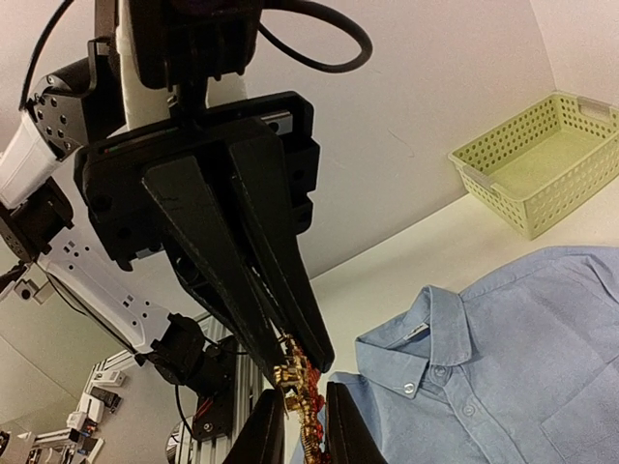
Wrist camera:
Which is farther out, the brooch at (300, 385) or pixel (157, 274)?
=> pixel (157, 274)
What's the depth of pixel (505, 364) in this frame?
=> approximately 29.0 cm
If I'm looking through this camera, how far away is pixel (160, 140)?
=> approximately 10.9 cm
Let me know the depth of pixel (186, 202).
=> approximately 9.6 cm
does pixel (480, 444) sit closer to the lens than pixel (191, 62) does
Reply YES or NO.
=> NO
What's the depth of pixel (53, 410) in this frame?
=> approximately 135.8 cm
